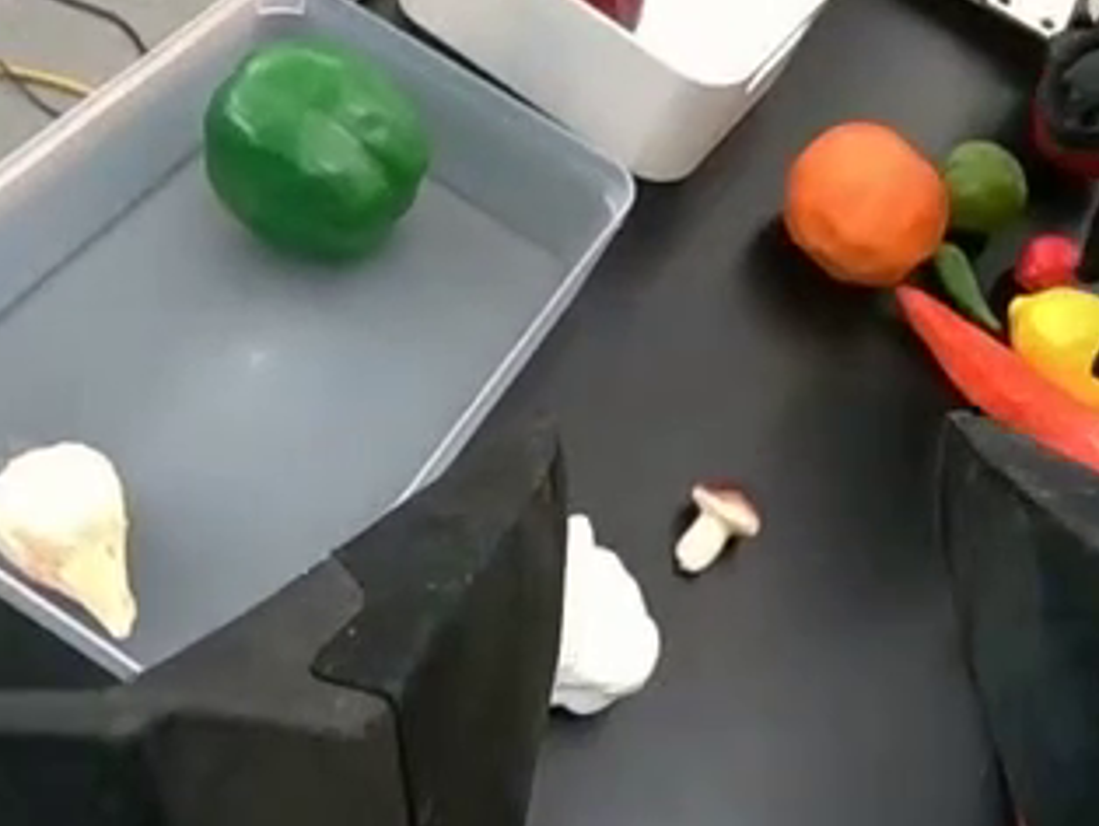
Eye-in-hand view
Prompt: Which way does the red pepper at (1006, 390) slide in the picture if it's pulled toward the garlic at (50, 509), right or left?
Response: Left.

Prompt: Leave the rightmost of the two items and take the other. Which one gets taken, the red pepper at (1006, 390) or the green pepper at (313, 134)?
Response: The green pepper.

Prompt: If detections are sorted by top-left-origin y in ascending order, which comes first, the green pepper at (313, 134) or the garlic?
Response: The green pepper.

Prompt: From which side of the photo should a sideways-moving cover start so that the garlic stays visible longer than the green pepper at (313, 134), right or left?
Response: Right.

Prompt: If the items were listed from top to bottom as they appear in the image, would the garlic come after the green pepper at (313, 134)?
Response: Yes.

